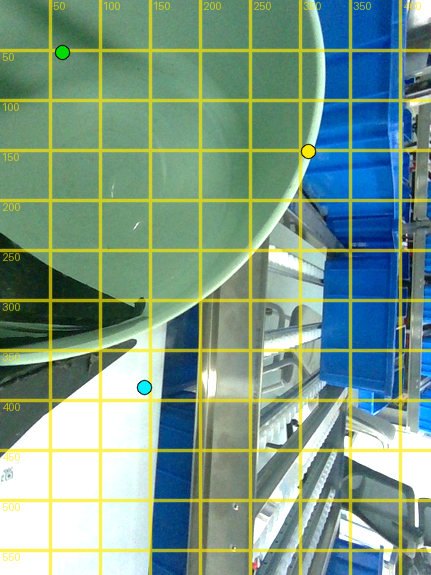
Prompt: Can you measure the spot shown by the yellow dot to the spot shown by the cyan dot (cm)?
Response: 55.8

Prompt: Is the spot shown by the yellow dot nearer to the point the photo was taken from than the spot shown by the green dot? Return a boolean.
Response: true

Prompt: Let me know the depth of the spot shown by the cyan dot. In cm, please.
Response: 58.0

